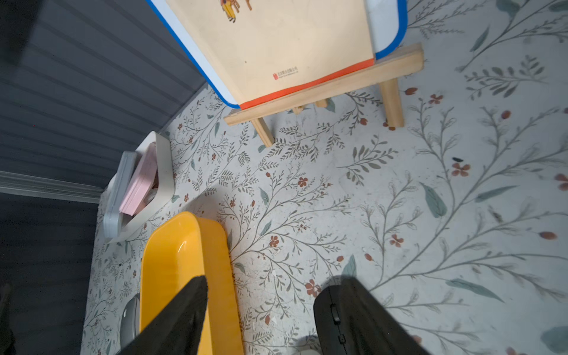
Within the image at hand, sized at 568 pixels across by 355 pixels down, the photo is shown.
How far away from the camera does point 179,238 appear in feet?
1.288

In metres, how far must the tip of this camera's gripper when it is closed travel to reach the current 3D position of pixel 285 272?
0.195

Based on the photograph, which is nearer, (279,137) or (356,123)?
(356,123)

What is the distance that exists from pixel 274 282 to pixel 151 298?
0.755 ft

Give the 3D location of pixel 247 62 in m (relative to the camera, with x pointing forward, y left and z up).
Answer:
(0.207, 0.029, 0.108)

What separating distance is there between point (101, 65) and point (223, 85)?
0.371 m

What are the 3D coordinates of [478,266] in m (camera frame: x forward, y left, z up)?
(0.177, -0.180, -0.077)

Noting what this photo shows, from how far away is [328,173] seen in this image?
0.277 m

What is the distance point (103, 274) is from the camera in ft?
1.948

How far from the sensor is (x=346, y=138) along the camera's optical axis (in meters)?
0.273

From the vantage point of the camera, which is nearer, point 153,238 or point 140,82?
point 153,238

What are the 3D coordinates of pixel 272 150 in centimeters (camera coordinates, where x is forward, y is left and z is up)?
(34.3, 0.5, 3.8)

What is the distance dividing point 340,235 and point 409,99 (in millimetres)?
176

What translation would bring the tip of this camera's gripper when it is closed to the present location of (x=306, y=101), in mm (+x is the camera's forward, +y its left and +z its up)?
(120, -32, 124)

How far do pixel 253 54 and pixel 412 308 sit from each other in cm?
28.0

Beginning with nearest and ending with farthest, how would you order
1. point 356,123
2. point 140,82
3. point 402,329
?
point 402,329, point 356,123, point 140,82

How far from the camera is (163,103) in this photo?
1.751 feet

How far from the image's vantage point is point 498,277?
16.9cm

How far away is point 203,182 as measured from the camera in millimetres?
430

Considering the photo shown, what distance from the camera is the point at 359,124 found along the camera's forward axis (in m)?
0.269

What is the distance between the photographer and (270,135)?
0.325 metres

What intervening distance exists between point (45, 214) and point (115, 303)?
40.2cm

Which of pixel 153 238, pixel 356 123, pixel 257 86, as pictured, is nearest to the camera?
pixel 257 86

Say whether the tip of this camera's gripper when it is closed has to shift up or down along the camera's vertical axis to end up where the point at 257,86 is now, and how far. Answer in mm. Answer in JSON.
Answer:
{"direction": "up", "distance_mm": 143}

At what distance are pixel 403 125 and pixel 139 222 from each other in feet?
1.928

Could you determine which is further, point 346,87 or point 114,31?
point 114,31

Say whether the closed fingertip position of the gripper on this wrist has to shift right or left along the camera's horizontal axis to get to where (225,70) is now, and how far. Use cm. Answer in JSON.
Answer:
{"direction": "left", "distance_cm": 5.7}
